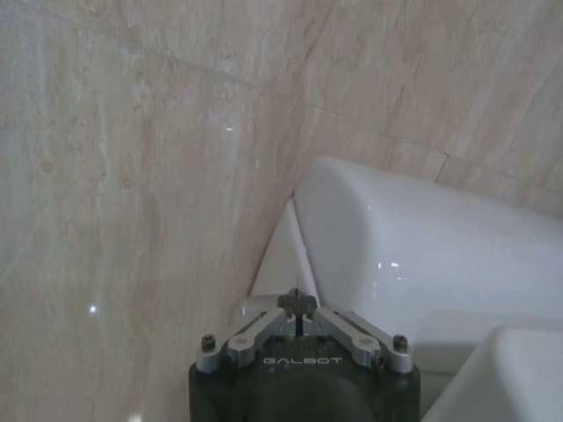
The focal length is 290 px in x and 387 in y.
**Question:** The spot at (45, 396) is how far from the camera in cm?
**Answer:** 40.0 centimetres

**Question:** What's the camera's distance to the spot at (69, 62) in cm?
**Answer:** 24.3 centimetres

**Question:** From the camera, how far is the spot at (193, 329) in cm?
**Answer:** 40.4 centimetres

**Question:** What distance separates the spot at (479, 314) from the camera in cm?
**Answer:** 19.5 centimetres

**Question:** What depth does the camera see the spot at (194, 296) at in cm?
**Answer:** 37.9 centimetres

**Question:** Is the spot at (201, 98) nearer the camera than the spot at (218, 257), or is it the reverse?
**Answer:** the spot at (201, 98)

